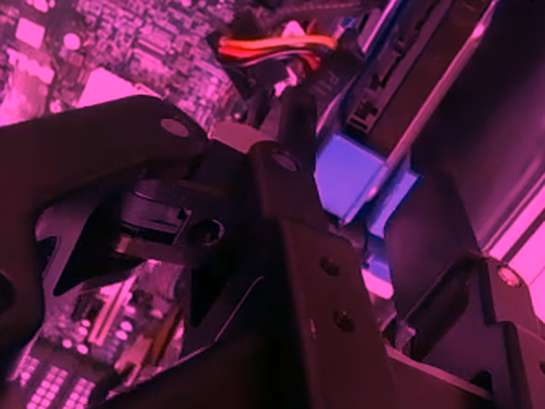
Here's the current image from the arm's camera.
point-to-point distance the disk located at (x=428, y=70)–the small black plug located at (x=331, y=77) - 1.4 in
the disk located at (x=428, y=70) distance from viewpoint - 7.6 in
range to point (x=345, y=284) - 3.5 in
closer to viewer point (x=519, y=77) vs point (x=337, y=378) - point (x=337, y=378)
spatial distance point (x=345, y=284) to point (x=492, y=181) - 6.4 in
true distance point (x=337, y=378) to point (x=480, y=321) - 1.8 in
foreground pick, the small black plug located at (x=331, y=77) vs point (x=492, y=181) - the small black plug located at (x=331, y=77)
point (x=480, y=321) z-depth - 4.2 in
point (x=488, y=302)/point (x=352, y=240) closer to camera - point (x=488, y=302)
